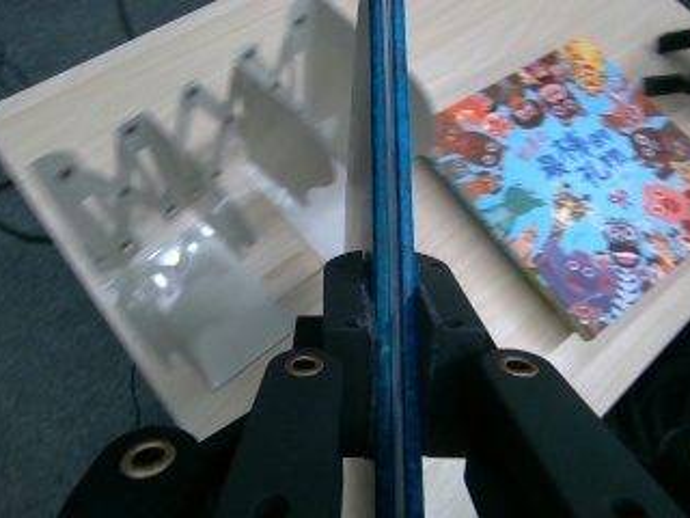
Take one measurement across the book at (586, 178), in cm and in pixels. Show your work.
Physical span ≈ 25.4 cm
Opposite edges: (501, 81), (669, 272)
Span in the image = sqrt((669 - 501)^2 + (272 - 81)^2) = 254 px
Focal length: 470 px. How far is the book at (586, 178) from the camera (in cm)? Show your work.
Distance = focal length * physical span / span in the image = 470 * 25.4 / 254 = 47.0 cm
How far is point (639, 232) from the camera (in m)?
0.450
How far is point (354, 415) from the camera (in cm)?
7.9
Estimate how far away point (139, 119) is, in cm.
30.3
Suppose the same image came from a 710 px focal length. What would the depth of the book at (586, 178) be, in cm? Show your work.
Distance = focal length * physical span / span in the image = 710 * 25.4 / 254 = 71.0 cm
